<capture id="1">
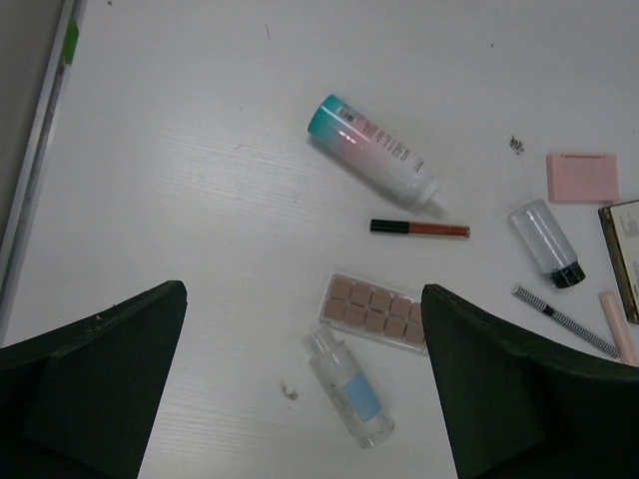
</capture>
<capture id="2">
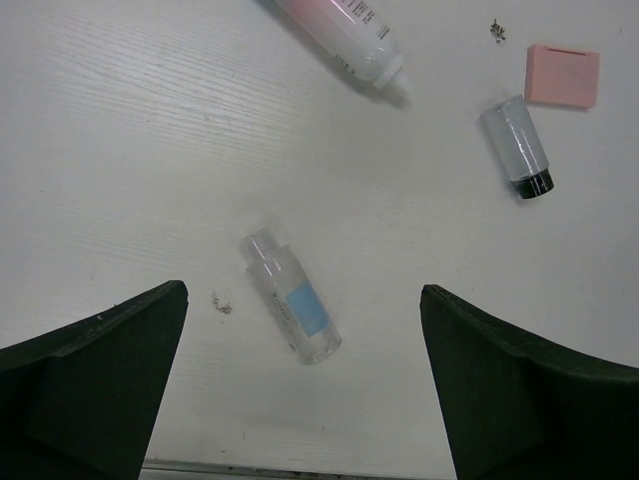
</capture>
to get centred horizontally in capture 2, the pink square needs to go left.
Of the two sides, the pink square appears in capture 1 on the right.
